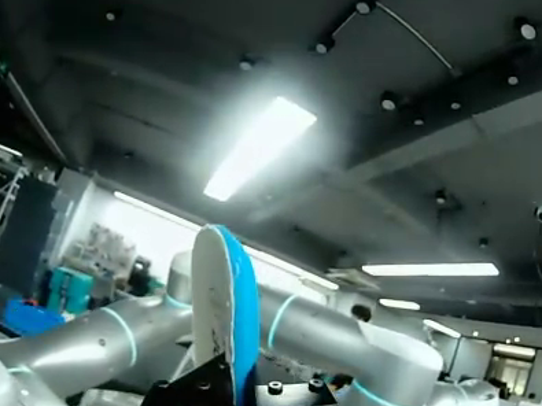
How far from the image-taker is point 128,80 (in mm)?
2850

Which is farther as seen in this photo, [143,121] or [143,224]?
[143,224]

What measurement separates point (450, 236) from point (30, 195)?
479.0 cm

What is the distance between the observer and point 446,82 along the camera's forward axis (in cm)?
181.6

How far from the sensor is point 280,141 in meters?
2.346

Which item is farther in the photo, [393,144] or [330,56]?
[393,144]

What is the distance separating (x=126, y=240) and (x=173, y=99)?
269.6 cm

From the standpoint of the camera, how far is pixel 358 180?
9.616 feet

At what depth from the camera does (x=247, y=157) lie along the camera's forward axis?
2.694m

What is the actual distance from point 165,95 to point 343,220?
113.70 inches

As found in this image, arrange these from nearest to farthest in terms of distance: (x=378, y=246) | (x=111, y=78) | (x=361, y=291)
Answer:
(x=111, y=78) → (x=378, y=246) → (x=361, y=291)

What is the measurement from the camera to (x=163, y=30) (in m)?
2.192

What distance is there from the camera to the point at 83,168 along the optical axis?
453.5 centimetres

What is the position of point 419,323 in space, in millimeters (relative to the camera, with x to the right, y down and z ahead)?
(3199, 2347, 5163)

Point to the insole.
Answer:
[233, 329]

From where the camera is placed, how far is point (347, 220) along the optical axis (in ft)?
13.415

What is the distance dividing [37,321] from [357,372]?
1.535 meters

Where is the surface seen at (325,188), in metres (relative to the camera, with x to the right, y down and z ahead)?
(0.659, -0.183, 3.459)
